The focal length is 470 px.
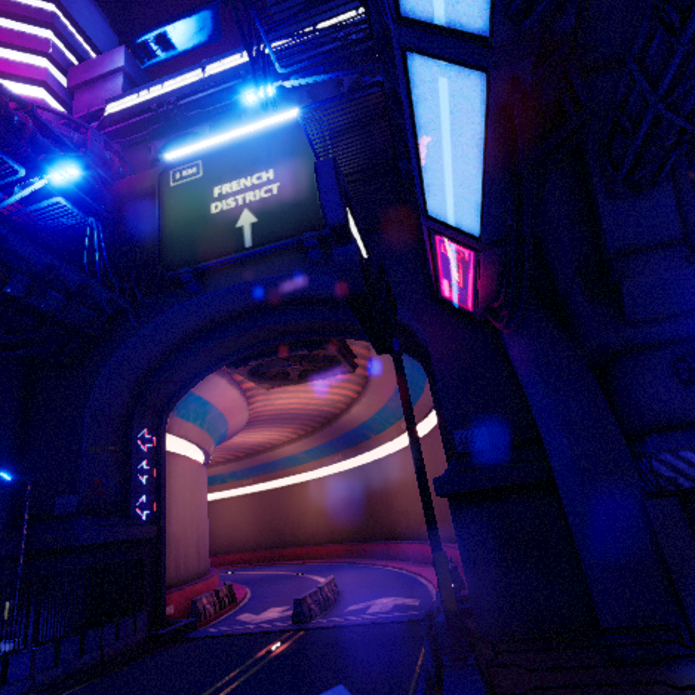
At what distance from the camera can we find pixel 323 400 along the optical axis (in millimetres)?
36874

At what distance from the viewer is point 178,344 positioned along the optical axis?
2042cm

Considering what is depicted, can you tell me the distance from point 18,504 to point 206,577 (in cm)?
1227

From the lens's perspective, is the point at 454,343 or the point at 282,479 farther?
the point at 282,479

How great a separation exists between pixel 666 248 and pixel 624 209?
132 centimetres

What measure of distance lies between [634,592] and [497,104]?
31.5ft

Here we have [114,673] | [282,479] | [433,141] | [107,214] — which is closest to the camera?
[433,141]

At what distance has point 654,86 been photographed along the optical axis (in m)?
9.38

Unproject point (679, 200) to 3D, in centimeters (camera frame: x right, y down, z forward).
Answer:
(814, -368, 1232)

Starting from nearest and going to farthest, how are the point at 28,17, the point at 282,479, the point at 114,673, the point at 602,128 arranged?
the point at 602,128 < the point at 114,673 < the point at 28,17 < the point at 282,479

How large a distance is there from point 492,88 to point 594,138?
6723 mm

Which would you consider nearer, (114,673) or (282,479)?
(114,673)

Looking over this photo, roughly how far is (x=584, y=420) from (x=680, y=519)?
97.2 inches

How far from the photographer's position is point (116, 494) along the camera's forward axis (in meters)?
18.6

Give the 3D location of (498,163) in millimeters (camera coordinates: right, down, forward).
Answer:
(2504, -3115, 8081)

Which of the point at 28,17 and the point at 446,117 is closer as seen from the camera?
the point at 446,117

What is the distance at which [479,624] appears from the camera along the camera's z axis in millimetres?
12669

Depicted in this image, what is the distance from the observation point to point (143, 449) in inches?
817

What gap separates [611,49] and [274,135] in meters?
11.8

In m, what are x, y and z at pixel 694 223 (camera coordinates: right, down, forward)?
(8.50, -3.12, 12.37)

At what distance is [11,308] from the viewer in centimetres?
1481

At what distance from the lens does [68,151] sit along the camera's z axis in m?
19.0

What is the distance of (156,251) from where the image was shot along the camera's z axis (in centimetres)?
1821
